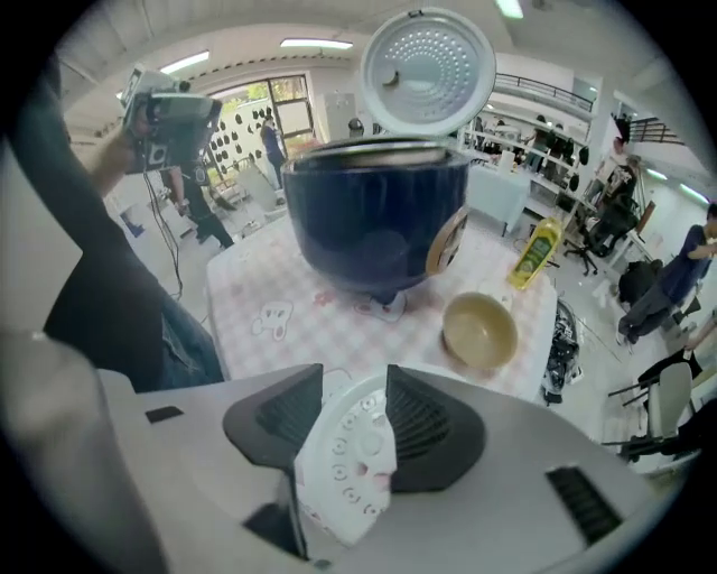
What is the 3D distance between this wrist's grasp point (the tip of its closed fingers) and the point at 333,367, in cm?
14.2

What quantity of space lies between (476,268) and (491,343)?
0.174m

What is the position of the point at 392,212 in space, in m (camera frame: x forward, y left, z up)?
(0.154, -0.034, 0.069)

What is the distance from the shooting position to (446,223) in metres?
0.169

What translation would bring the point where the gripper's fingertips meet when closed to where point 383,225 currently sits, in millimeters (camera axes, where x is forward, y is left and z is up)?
(57, -34, 112)

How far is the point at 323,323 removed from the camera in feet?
0.906

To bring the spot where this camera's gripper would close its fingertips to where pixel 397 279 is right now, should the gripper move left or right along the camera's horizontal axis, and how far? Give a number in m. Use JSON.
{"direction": "right", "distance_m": 0.059}

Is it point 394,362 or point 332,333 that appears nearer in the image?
point 394,362

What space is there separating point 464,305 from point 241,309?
0.415 m

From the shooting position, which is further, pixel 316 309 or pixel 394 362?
pixel 316 309

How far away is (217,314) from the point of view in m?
0.311

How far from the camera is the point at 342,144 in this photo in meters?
0.270

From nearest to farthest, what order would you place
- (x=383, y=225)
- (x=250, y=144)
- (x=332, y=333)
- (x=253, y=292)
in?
(x=383, y=225) < (x=332, y=333) < (x=253, y=292) < (x=250, y=144)

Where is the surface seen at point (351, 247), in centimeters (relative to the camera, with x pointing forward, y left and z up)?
(18.7, 0.6, 4.2)

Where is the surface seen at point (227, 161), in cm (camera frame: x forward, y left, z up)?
(270.6, 285.2, 271.0)

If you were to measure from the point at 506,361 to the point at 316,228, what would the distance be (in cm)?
29.5

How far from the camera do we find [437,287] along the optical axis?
29.7 centimetres

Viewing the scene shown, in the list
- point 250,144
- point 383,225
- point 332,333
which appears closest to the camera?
point 383,225

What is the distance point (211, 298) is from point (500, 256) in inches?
28.17

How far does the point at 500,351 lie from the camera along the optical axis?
190 mm

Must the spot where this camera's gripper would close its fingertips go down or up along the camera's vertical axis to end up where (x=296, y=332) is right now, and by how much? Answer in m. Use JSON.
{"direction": "down", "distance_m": 0.028}

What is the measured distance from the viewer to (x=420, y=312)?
10.62 inches

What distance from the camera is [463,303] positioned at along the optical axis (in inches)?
9.24

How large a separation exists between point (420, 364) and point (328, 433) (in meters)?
0.148

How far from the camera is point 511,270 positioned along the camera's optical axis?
30.3cm

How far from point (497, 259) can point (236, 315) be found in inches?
23.29

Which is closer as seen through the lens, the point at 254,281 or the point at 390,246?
the point at 390,246
